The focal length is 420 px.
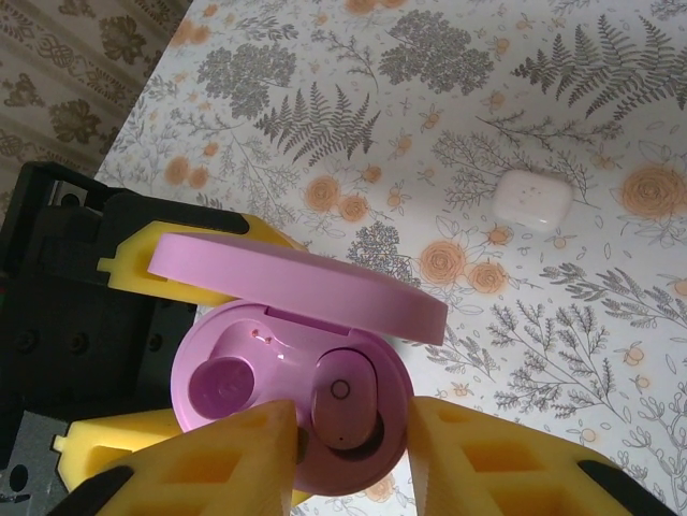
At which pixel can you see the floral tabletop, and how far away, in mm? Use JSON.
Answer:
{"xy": [515, 355], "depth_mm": 339}

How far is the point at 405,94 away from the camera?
0.434 meters

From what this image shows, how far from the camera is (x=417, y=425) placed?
3.23 inches

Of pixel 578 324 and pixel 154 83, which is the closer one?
pixel 578 324

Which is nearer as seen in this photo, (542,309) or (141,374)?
(141,374)

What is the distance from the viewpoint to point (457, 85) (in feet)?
1.357

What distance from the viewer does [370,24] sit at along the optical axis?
0.472 meters

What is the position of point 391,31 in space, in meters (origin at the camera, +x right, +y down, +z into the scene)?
(0.049, -0.249, 0.459)

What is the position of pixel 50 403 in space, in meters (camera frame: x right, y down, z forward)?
(-0.083, 0.041, 0.116)

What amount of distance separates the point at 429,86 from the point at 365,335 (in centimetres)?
38.9

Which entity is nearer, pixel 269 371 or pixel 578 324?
pixel 269 371

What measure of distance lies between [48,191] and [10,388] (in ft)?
0.184

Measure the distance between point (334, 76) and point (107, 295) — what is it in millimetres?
410

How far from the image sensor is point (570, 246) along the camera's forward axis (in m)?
0.342

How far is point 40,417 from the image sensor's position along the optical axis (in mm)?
104

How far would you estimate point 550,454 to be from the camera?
2.54 inches

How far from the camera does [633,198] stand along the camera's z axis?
33.2cm

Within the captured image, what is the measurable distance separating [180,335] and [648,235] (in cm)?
34.4

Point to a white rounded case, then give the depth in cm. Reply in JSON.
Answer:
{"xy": [534, 199], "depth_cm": 34.1}
